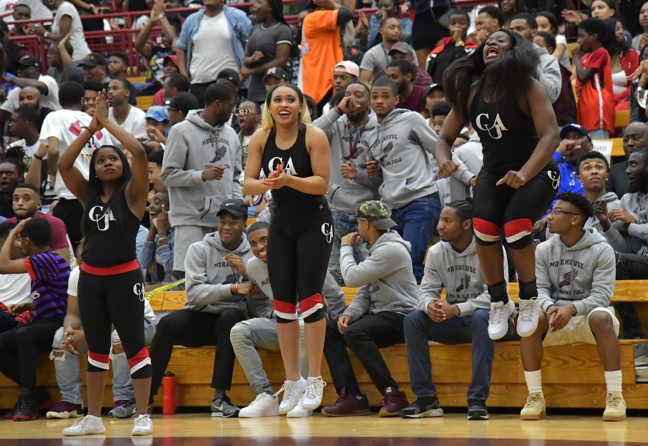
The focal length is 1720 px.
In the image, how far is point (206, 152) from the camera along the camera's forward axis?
14.0 meters

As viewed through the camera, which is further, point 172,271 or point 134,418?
point 172,271

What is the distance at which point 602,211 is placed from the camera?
40.5 ft

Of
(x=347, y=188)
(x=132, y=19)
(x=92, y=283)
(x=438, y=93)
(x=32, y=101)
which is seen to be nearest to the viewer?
(x=92, y=283)

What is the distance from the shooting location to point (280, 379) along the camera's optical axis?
1218 cm

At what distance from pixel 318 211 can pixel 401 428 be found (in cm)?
145

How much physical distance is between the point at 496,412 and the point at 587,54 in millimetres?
7332

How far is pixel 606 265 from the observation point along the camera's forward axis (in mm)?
10602

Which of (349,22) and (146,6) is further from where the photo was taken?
(146,6)

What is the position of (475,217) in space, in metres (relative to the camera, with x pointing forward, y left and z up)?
(9.09, -0.80, 0.03)

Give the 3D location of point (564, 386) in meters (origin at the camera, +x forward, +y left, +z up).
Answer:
(10.89, -1.52, -1.03)

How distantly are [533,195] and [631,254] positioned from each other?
141 inches

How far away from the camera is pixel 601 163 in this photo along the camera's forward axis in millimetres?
12992

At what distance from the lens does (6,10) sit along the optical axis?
3089cm

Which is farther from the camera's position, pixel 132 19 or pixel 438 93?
pixel 132 19

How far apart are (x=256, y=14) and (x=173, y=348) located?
8.46 metres

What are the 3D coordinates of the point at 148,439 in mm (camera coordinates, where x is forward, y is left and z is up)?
(9398, 958, -1183)

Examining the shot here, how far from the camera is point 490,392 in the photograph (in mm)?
11266

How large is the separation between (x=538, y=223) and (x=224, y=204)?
2429 millimetres

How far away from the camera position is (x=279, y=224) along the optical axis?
10336mm

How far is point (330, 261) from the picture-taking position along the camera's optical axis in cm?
1362

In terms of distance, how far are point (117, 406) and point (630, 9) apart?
11035 mm

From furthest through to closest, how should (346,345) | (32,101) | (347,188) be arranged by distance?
(32,101) → (347,188) → (346,345)
